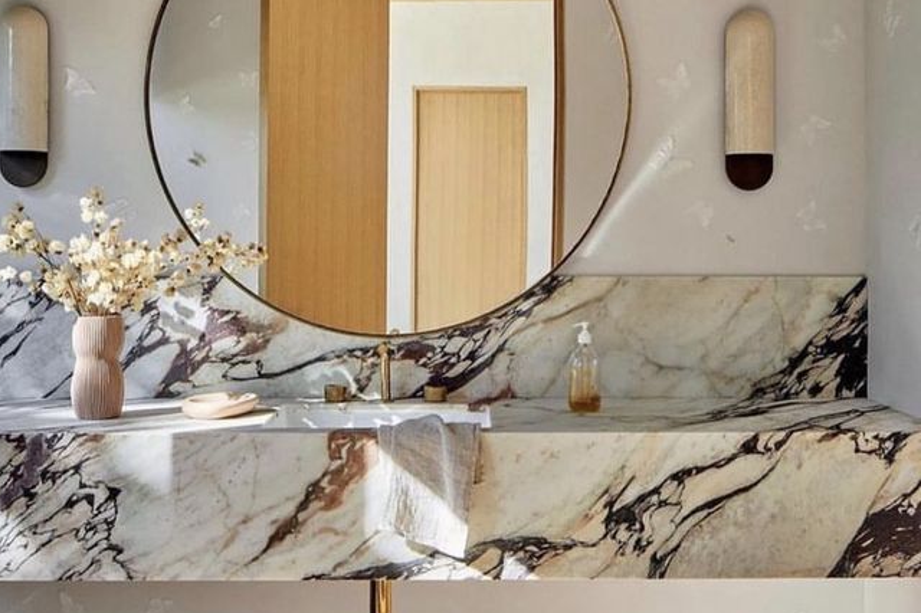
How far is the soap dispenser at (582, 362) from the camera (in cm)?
274.0
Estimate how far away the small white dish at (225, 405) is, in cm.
253.1
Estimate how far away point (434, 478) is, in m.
2.297
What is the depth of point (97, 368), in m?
2.533
